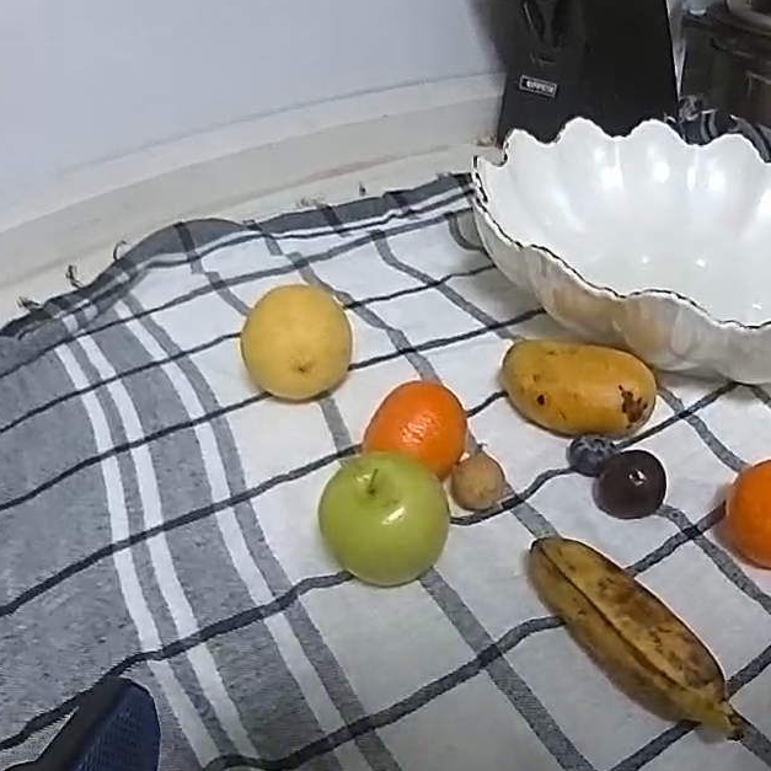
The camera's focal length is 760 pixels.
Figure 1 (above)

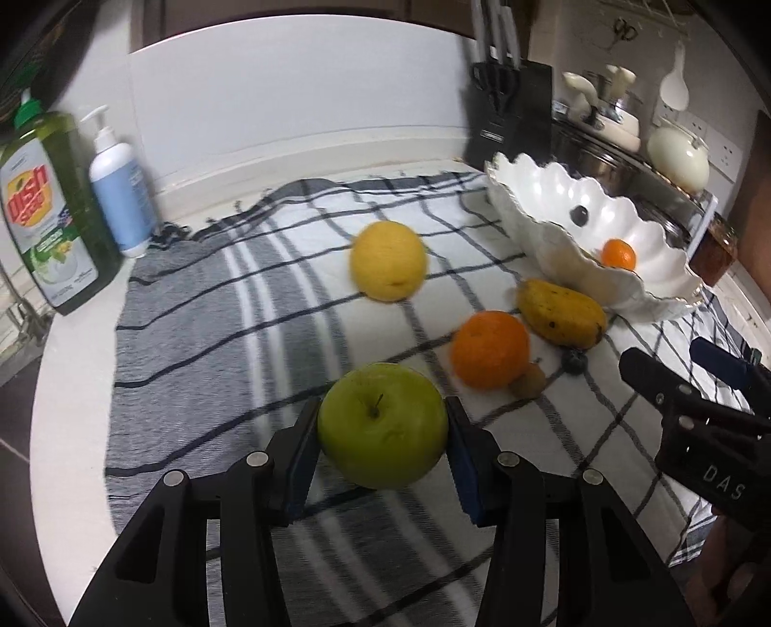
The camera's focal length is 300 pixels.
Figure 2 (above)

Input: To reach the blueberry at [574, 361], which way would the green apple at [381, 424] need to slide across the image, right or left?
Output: Right
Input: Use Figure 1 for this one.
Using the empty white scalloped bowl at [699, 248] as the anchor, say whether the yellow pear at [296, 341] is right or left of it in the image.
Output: Left
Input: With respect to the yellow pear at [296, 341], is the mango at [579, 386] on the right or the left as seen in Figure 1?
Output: Right
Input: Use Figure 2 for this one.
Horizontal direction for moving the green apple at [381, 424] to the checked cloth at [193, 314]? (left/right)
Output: Left
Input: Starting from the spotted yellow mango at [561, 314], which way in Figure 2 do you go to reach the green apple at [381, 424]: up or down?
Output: Down
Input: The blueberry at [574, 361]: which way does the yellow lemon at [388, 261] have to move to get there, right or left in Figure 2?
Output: Right
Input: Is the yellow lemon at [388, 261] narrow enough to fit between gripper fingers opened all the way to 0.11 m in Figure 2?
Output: Yes
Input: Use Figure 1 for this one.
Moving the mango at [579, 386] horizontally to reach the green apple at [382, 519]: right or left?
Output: Left
